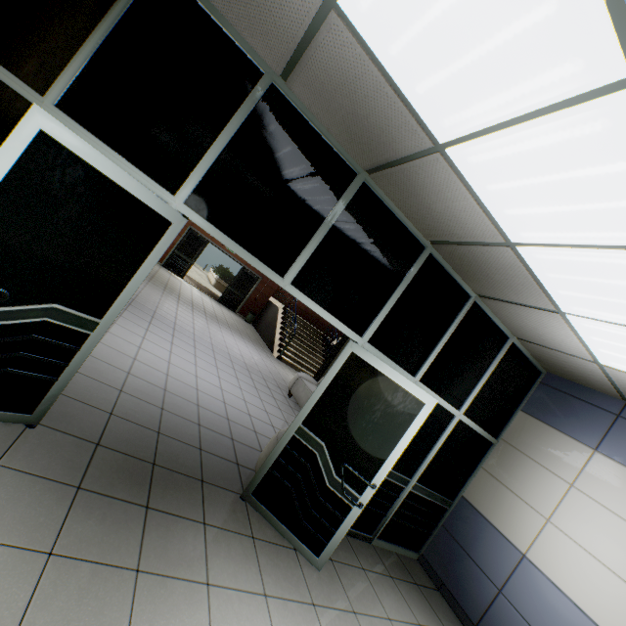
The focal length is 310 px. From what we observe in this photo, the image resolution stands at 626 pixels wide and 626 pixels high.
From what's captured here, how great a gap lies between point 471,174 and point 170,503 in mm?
3366

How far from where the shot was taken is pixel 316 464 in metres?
3.14

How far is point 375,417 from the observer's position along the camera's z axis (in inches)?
122

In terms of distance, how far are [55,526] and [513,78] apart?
3.40m

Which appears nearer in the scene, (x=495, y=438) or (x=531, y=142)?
(x=531, y=142)

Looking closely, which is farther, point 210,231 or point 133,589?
point 210,231

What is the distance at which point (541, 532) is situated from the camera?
145 inches

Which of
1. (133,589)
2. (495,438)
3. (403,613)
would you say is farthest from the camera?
(495,438)

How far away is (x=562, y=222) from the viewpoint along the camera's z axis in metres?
1.93

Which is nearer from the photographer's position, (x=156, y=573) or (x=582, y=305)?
(x=156, y=573)

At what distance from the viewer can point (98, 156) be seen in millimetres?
1949

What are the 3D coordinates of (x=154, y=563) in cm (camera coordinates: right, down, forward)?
(-104, 164, 205)

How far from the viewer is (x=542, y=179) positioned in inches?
69.1

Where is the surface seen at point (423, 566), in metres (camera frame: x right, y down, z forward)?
(1.54, 3.54, 4.37)

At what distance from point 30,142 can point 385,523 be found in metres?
5.04

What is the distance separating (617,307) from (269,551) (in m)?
3.46

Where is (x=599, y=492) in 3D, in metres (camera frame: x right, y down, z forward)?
(3.20, 2.01, 3.50)

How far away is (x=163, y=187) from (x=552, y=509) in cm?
532

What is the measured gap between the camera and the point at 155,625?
5.74ft

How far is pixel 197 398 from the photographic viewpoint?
15.1 ft

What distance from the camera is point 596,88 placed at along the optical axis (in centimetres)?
125

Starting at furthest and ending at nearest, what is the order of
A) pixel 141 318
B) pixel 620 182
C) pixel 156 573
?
pixel 141 318, pixel 156 573, pixel 620 182

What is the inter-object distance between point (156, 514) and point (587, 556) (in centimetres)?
432
